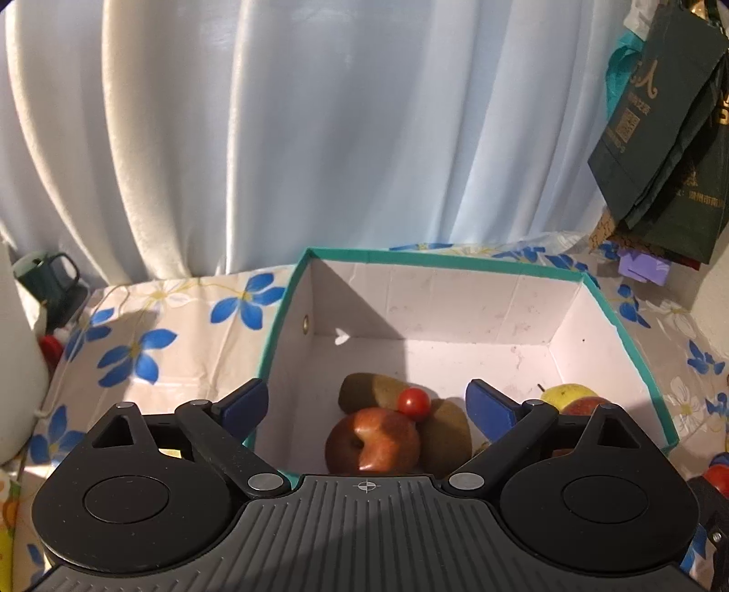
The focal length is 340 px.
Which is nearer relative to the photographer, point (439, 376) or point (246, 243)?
point (439, 376)

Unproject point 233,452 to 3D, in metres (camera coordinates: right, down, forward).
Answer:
(-0.030, 0.035, 0.069)

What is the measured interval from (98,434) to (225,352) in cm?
28.1

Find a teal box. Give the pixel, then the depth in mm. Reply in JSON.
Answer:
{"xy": [538, 269], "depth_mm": 302}

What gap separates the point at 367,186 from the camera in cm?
44.0

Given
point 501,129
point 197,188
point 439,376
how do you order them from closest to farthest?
point 439,376 < point 197,188 < point 501,129

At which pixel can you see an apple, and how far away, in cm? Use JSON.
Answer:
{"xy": [372, 440], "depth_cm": 21.6}

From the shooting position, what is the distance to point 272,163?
36.4 cm

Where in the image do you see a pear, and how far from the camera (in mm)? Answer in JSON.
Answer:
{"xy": [567, 392], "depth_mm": 250}

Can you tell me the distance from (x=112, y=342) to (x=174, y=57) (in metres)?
0.333

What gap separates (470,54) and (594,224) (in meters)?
0.438

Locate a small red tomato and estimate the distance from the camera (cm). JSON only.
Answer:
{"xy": [413, 403], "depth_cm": 24.5}

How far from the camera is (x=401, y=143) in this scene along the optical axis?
1.356 feet

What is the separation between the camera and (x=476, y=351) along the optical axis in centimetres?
35.5

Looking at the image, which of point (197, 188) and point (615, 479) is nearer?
point (615, 479)

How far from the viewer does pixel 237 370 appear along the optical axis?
31.8 cm

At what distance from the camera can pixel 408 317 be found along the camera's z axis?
344 mm

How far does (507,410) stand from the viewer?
9.7 centimetres

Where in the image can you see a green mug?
[50,278]

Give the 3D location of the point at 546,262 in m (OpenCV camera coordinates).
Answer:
(0.306, -0.065, 0.512)

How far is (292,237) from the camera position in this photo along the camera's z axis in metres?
0.446

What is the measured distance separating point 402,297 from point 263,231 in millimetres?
208
